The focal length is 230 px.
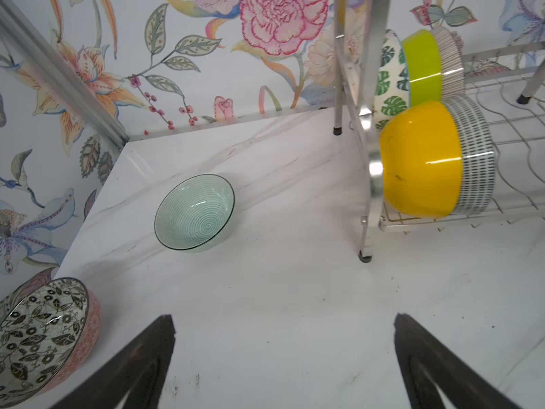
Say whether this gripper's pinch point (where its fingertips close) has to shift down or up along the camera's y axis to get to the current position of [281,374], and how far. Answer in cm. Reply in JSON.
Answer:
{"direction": "down", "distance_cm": 11.8}

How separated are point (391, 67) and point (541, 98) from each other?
1.110 feet

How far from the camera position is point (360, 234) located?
0.307 meters

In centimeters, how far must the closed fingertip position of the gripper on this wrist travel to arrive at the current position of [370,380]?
19.6

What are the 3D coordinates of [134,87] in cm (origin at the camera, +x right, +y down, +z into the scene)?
(-29.2, -23.5, 50.2)

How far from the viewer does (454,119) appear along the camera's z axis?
0.186m

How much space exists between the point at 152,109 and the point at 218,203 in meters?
0.331

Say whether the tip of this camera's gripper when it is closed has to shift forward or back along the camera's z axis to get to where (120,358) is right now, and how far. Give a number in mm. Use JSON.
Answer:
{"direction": "back", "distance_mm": 22}

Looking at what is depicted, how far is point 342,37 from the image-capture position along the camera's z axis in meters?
0.292

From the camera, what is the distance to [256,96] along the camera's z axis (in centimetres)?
50.6

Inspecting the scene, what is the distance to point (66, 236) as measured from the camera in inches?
18.69

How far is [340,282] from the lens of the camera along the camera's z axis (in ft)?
0.919

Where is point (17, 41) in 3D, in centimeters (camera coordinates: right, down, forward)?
(-43.6, -26.1, 41.2)

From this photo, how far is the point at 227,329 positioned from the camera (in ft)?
0.927

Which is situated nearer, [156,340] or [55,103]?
[156,340]

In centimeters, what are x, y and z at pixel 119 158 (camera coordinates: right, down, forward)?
(-33.6, -9.5, 52.4)

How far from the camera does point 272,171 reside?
1.326 feet

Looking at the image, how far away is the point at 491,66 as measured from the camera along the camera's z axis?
434mm

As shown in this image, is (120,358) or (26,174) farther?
(26,174)

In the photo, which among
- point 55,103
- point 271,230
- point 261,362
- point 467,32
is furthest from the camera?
point 55,103

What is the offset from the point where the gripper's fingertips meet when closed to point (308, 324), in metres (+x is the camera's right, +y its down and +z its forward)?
(0.037, 0.080, 0.169)

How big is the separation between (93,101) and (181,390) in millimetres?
556

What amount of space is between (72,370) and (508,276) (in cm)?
49.0

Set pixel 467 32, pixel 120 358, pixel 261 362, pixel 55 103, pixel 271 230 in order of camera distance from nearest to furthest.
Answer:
pixel 120 358, pixel 261 362, pixel 271 230, pixel 467 32, pixel 55 103

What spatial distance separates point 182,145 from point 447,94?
0.467 m

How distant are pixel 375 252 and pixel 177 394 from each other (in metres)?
0.272

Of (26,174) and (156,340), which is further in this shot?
(26,174)
